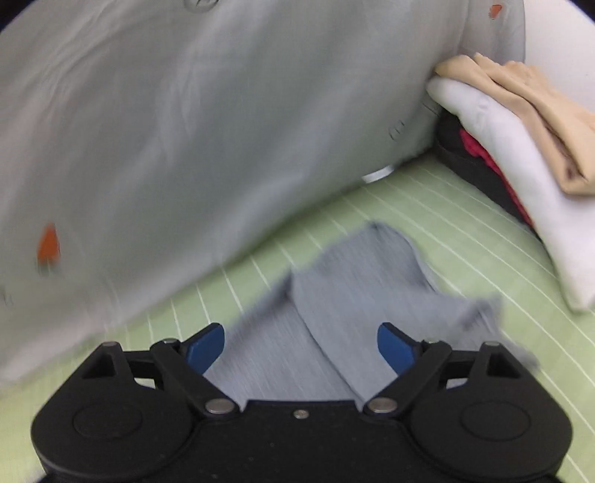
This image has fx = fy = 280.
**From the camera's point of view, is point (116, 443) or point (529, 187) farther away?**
point (529, 187)

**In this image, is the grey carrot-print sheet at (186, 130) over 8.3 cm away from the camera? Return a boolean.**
true

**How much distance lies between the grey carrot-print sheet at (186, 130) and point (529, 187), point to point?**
about 32.4 cm

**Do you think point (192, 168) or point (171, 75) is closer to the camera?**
point (171, 75)

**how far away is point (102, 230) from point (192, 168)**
about 10.8 cm

